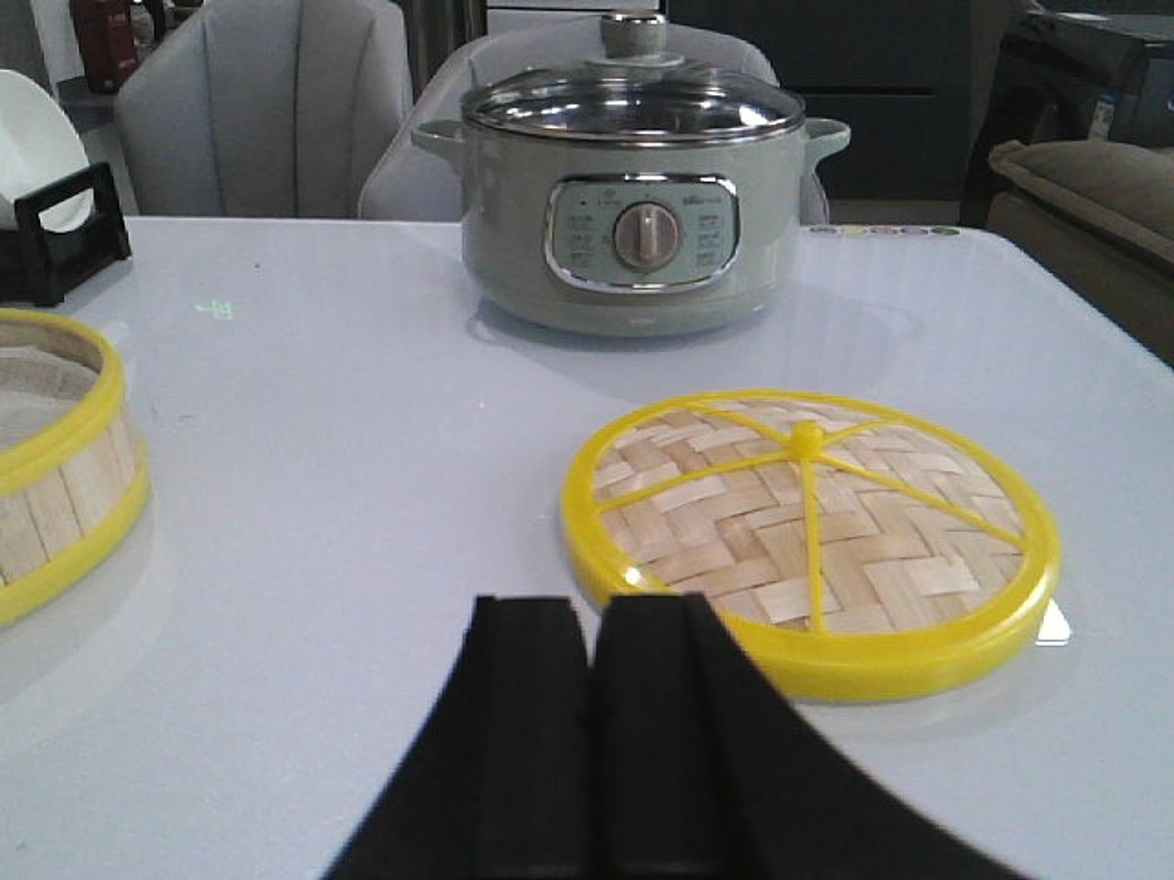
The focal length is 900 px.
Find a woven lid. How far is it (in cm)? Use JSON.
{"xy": [877, 560], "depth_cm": 36.0}
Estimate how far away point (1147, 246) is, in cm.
121.7
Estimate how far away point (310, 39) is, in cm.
145.5
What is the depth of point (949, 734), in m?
0.32
